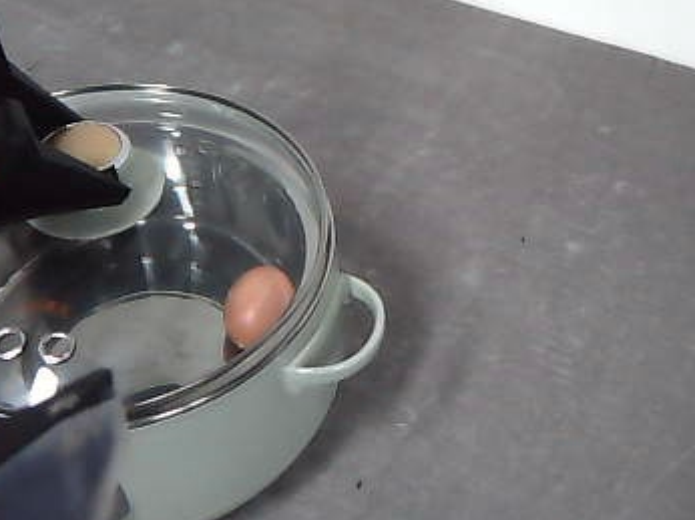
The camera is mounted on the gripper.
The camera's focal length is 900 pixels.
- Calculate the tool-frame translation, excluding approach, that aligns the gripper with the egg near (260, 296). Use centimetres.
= 11 to the left; 17 down
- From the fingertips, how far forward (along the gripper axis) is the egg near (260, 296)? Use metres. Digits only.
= 0.37
